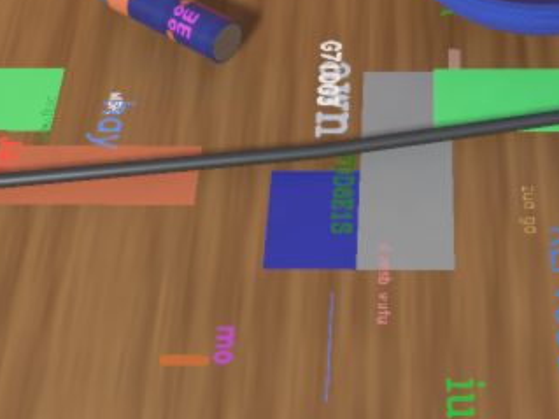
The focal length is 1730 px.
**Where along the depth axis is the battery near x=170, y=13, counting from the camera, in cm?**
About 54.0 cm

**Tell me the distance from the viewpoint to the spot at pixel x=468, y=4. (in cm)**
About 51.9 cm

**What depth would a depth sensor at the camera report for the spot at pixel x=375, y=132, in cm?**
About 51.4 cm

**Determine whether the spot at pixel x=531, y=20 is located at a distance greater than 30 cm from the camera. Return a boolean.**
True

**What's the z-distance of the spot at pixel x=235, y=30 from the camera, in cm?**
About 53.7 cm

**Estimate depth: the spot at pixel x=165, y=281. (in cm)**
About 47.4 cm

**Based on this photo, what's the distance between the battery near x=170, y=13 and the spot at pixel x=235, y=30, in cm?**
About 2.1 cm

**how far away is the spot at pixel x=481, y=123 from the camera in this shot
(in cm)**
About 50.7 cm

